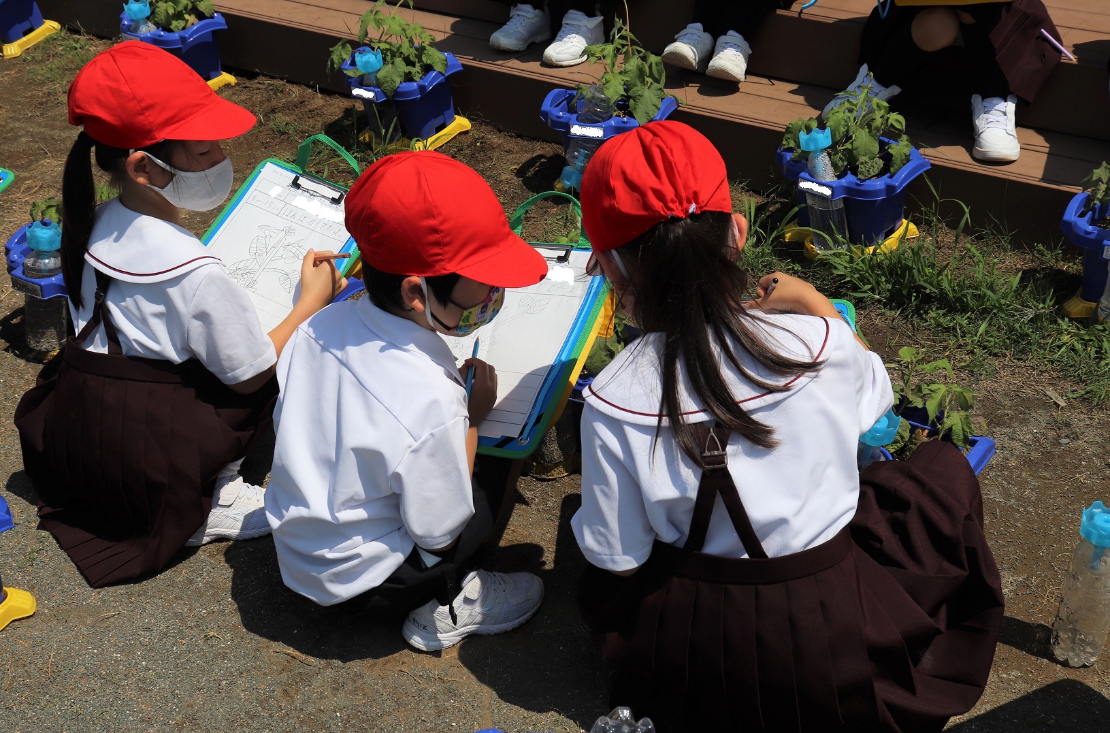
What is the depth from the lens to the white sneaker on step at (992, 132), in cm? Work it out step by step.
Edge pixels: (995, 97), (995, 161)
Real span across the view ≈ 23.0 cm
Apparent span = 161 - 97 = 64 px
Focal length ≈ 930 px
Depth = focal length × real span / apparent span = 930 × 23.0 / 64 = 334.2 cm
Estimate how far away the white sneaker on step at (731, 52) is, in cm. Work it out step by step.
Edge pixels: (735, 31), (724, 79)
Real span across the view ≈ 19.9 cm
Apparent span = √((735 - 724)² + (79 - 31)²) = 49 px
Depth = focal length × real span / apparent span = 930 × 19.9 / 49 = 377.7 cm
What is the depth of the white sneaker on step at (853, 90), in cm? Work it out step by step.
Edge pixels: (867, 65), (821, 116)
Real span across the view ≈ 26.0 cm
Apparent span = √((867 - 821)² + (116 - 65)²) = 69 px
Depth = focal length × real span / apparent span = 930 × 26.0 / 69 = 350.4 cm
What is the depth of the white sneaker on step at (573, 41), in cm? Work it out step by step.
Edge pixels: (542, 61), (602, 16)
Real span across the view ≈ 33.1 cm
Apparent span = √((602 - 542)² + (61 - 16)²) = 75 px
Depth = focal length × real span / apparent span = 930 × 33.1 / 75 = 410.4 cm
